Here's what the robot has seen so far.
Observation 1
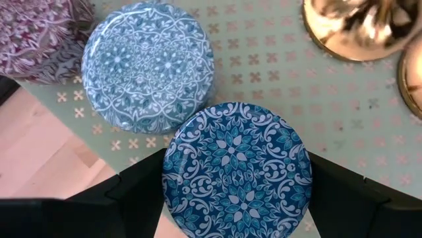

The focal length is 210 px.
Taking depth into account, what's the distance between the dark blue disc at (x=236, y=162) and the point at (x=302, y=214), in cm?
3.3
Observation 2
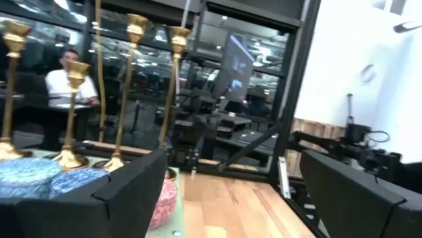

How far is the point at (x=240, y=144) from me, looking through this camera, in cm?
113.3
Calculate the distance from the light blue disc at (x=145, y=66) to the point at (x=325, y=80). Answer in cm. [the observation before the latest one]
10.4
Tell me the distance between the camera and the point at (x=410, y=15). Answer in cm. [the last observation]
282.1
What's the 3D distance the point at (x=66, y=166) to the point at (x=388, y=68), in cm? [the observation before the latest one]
34.3
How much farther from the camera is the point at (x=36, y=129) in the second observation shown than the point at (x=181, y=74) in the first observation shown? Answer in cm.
193.7
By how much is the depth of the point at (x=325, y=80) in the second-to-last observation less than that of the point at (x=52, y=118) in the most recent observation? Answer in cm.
188.0
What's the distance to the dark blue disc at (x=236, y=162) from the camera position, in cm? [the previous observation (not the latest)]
8.6
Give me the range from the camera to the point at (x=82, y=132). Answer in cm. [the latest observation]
218.9
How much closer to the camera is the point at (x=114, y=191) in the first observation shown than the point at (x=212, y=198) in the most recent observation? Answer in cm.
55.3
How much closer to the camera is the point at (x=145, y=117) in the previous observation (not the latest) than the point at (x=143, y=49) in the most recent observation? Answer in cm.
343.8
